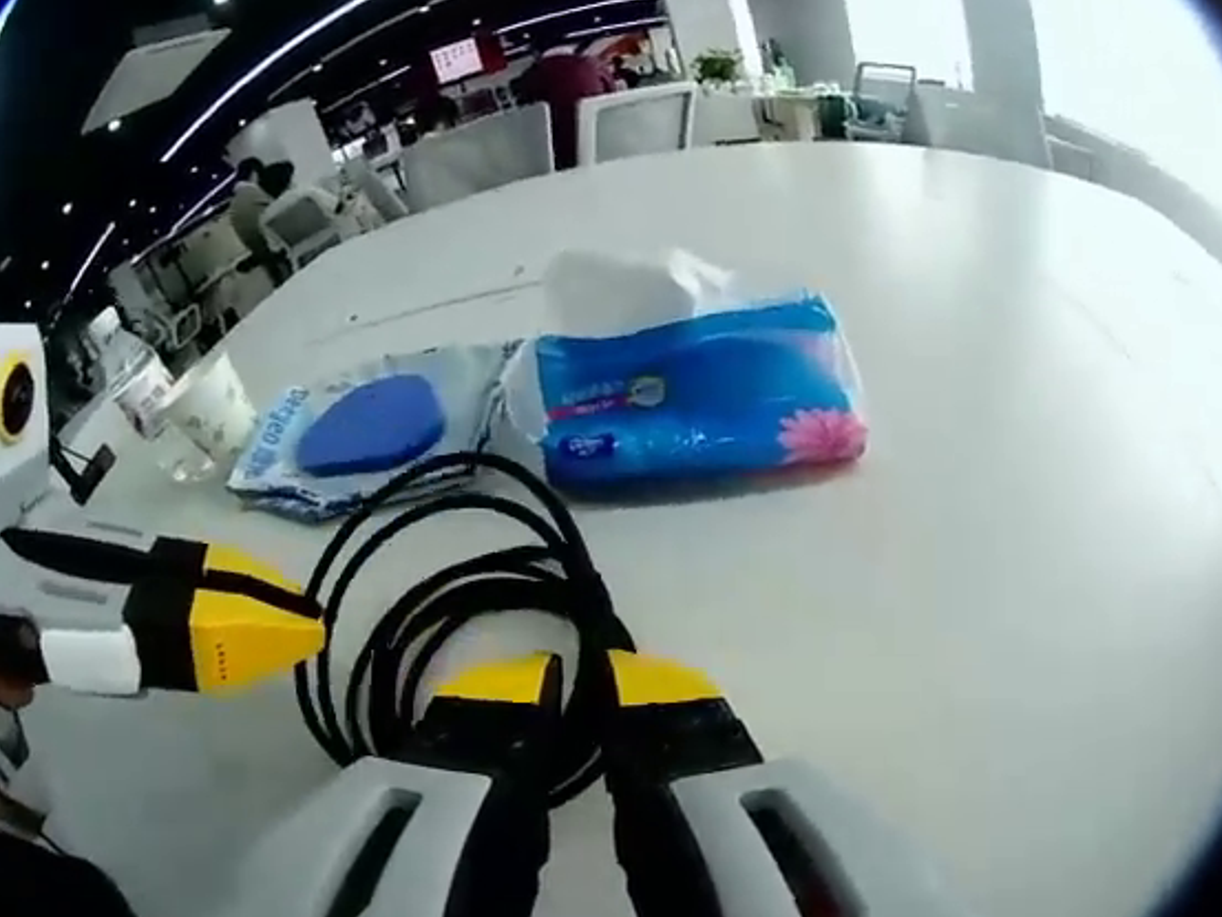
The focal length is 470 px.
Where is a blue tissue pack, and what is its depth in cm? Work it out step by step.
Location: (739, 392)
Edge pixels: (684, 320), (709, 475)
Span in pixels = √((709 - 684)² + (475 - 320)²) = 157 px
True span ≈ 6.4 cm
Distance = focal length × true span / span in pixels = 470 × 6.4 / 157 = 19.2 cm
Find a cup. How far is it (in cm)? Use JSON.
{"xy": [208, 405], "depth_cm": 26.6}
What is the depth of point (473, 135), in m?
0.960
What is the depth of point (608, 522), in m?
0.191
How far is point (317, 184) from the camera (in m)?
2.514
